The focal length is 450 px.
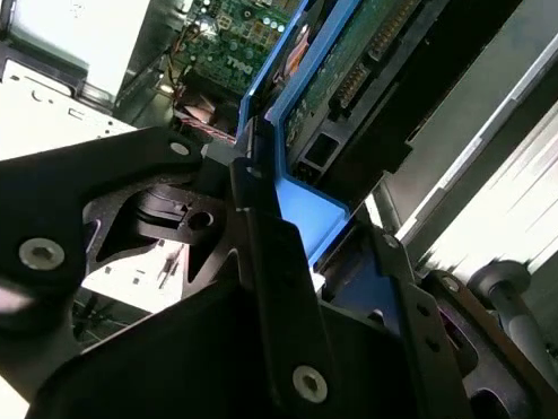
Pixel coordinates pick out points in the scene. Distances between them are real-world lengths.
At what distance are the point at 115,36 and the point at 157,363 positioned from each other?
0.270 m

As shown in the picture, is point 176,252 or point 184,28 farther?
point 176,252

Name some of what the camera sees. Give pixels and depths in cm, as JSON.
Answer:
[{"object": "disk", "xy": [363, 29], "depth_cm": 12.8}]

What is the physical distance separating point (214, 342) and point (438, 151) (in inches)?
12.93

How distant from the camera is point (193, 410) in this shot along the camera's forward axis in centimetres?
6.3

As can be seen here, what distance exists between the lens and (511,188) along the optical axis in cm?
52.2

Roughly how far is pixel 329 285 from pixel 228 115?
0.815 ft

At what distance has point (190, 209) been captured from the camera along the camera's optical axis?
0.354 feet

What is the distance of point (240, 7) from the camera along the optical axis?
0.401 metres

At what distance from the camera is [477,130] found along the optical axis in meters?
0.309

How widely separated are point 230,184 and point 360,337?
0.153 feet

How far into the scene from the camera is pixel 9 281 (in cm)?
6.2

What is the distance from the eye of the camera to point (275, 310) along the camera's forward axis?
0.076 meters

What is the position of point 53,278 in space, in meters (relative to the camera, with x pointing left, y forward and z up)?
(0.033, 0.065, -0.010)

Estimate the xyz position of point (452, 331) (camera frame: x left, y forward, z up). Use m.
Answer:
(-0.044, 0.115, -0.031)

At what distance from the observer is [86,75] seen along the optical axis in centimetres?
29.6

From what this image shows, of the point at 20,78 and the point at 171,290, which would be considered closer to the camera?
the point at 20,78

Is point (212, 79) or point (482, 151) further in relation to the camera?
point (212, 79)
